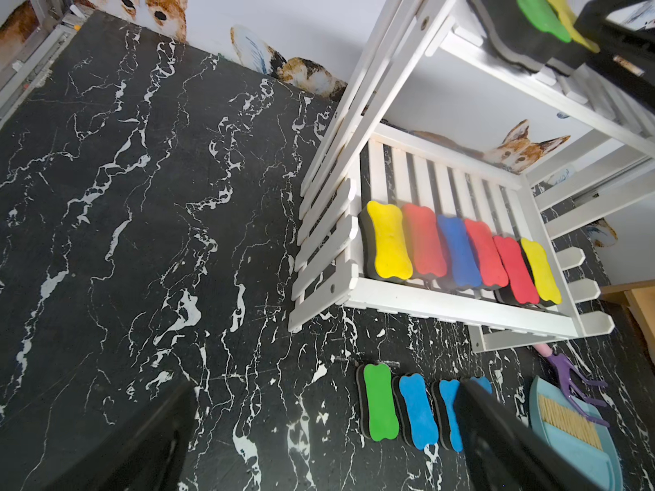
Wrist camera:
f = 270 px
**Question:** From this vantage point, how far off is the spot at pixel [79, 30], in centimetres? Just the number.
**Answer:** 39.3

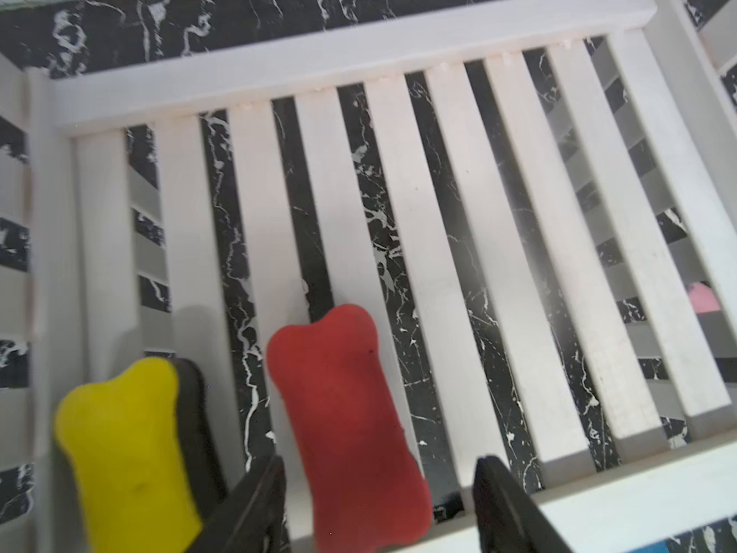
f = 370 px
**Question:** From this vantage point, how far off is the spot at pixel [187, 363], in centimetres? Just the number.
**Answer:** 13.6

